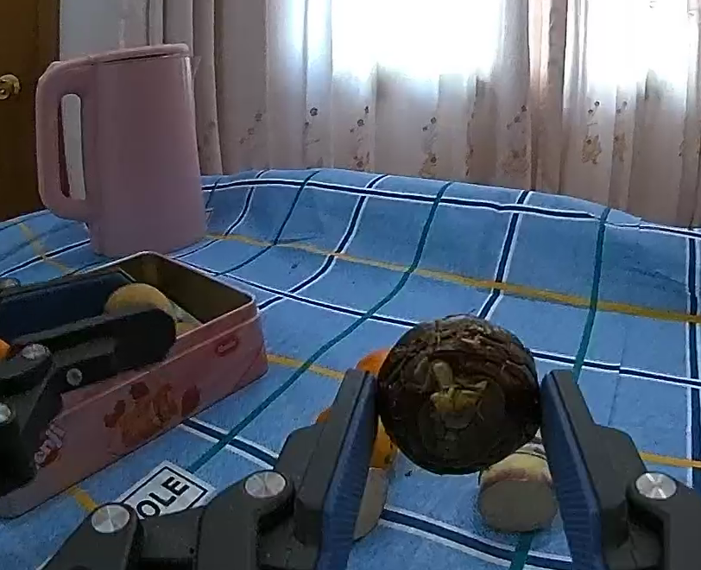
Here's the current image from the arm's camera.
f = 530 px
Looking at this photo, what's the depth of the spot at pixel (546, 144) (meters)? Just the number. 1.473
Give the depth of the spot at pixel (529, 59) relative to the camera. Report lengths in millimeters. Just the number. 1312
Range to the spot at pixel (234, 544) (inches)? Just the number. 2.8
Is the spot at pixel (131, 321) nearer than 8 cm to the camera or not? No
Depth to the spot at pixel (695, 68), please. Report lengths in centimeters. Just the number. 166.9
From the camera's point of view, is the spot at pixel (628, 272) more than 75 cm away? No
